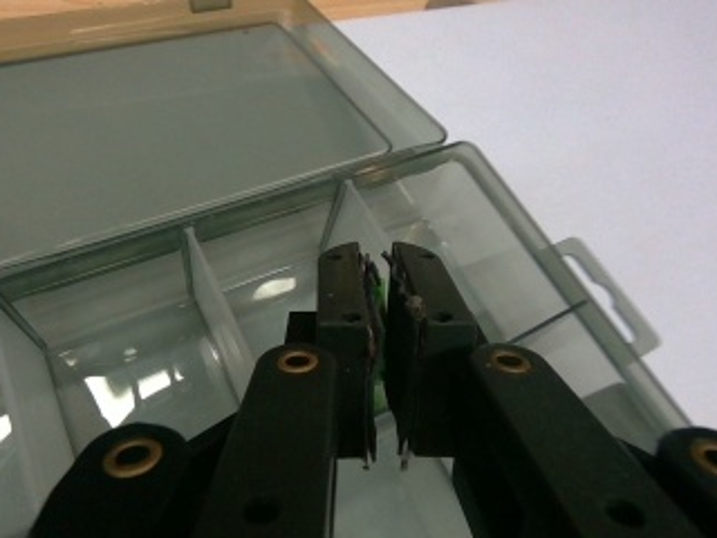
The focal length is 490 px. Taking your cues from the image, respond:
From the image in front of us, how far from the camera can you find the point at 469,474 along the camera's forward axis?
0.074 meters

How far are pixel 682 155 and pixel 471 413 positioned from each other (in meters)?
0.246

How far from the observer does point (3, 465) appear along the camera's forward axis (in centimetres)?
12.2

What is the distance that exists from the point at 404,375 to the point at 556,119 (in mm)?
206

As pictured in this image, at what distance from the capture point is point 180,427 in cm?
13.8

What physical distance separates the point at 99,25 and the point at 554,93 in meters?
0.220

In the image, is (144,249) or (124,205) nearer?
(144,249)

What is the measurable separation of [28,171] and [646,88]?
30.4 centimetres

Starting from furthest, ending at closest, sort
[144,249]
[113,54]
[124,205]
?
[113,54] → [124,205] → [144,249]

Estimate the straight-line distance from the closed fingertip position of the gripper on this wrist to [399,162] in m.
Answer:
0.063

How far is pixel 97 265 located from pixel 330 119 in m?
0.119

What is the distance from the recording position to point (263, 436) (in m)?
0.058

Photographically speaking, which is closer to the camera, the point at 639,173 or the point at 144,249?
the point at 144,249

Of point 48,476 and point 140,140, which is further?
point 140,140

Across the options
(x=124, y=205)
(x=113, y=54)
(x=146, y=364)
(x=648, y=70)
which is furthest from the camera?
(x=648, y=70)

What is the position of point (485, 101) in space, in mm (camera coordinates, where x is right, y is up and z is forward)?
(61, 81, 240)

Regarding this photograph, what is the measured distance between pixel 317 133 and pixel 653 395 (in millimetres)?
147

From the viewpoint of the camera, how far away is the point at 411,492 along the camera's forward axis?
14.4 centimetres

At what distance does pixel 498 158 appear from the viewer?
223 mm

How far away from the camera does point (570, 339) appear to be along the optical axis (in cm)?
15.3

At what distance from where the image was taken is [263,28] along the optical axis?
0.741ft

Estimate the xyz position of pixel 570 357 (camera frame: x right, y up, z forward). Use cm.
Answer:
(6.6, -2.8, 15.6)

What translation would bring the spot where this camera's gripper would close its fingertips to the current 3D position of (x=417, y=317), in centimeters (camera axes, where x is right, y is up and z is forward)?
(0.7, 0.0, -3.2)

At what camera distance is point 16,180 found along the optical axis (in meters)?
0.159

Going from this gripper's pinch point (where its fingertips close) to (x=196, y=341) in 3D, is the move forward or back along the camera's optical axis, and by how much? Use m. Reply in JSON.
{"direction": "forward", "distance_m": 0.037}

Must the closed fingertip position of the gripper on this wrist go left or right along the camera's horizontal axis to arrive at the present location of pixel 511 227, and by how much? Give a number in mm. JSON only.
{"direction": "right", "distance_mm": 46}

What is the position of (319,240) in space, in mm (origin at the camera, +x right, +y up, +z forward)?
(-14, 10, 174)
